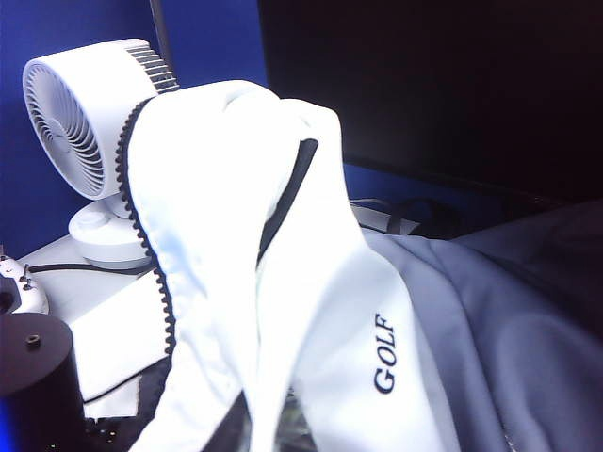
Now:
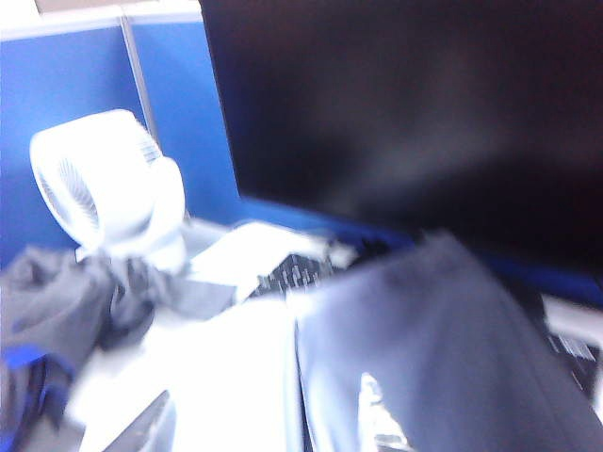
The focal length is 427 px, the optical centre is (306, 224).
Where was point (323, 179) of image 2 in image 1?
[396, 120]
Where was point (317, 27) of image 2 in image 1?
out of view
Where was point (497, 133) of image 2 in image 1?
out of view
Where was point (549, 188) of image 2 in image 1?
out of view
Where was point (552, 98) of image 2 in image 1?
out of view
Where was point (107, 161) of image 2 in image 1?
[114, 93]
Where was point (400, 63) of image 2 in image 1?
out of view
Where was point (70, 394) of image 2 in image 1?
hidden
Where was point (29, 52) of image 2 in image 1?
out of view
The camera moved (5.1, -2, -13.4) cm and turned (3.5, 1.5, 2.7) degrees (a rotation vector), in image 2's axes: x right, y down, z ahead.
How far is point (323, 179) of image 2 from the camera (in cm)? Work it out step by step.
In image 1: (396, 120)
Lens distortion: small
Without the rotation = (396, 120) rotated by (-3.5, -1.5, -2.7) degrees = (379, 144)
Shift in x = 379 - 323 = 56 px
Pixels from centre = 379 - 306 = 73 px
Depth = (focal length * move right - pixels from centre * move ahead) / shift = (427 * 5.1 - 73 * (-13.4)) / 56 = (2177.7 - (-978.2)) / 56 = 3155.9 / 56 = 56.4 cm
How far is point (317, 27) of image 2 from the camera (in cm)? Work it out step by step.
In image 1: out of view, so can't triangulate
Estimated depth ~ 45.5 cm
